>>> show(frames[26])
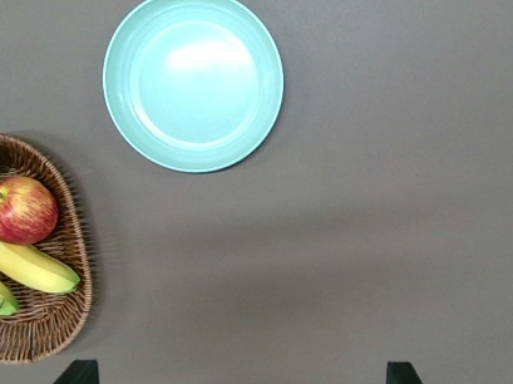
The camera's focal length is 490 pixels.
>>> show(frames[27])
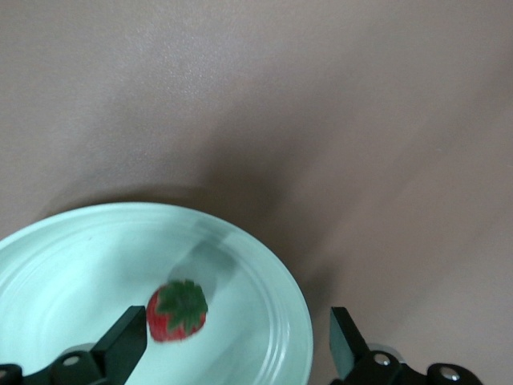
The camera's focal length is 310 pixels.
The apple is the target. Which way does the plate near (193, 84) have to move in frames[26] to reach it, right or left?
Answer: left
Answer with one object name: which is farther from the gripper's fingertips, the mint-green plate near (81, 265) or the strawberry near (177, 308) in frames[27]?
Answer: mint-green plate
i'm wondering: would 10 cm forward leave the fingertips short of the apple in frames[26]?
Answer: Yes
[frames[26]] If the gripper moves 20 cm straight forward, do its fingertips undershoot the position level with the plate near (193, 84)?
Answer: Yes
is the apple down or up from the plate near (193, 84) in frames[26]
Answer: down
